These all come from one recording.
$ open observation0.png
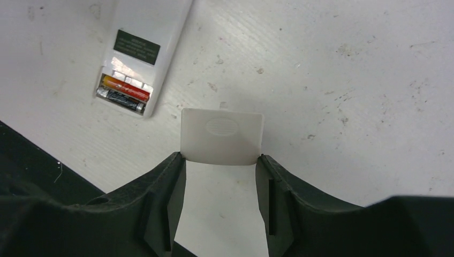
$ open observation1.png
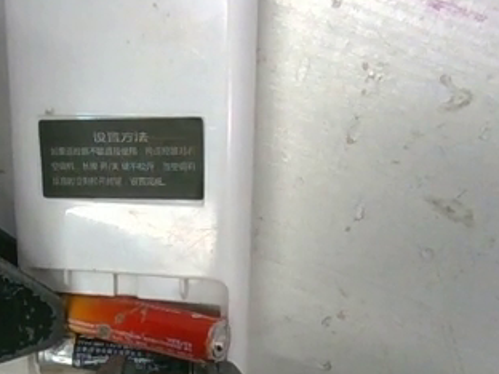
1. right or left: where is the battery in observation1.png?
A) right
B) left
B) left
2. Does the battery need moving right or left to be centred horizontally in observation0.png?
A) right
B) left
A) right
